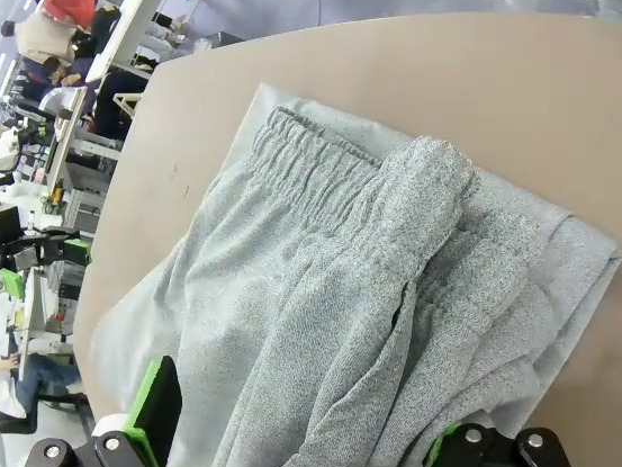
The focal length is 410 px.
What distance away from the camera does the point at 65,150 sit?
184.4 cm

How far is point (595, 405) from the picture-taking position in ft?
0.421

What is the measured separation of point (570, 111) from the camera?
0.539ft

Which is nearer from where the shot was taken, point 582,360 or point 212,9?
point 582,360

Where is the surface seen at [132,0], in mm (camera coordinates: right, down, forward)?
(-773, -1035, 1469)

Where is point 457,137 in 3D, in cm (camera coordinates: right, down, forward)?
(8.0, -5.3, 21.1)

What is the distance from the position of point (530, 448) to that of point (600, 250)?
10.2 cm

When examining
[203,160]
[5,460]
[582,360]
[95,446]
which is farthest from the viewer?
[5,460]

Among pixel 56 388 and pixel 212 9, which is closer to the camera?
pixel 56 388

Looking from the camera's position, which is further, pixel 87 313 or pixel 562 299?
pixel 87 313

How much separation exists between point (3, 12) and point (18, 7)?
222 millimetres

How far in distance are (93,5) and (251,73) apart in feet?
12.108

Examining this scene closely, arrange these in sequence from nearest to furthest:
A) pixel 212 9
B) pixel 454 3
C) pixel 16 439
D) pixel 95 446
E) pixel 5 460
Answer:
1. pixel 95 446
2. pixel 5 460
3. pixel 454 3
4. pixel 16 439
5. pixel 212 9

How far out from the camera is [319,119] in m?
0.278

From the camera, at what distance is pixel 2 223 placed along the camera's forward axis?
1.219 feet

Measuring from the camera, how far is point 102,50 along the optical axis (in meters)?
1.590

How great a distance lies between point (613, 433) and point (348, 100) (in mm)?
259

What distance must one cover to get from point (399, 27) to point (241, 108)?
0.191 m

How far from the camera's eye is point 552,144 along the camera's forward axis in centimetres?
17.0

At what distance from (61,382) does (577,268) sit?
3.332 meters

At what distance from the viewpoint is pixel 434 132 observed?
8.77 inches

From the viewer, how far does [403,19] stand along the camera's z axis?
260 mm

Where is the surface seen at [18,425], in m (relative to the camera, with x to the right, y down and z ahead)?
(-2.265, 1.469, 2.319)
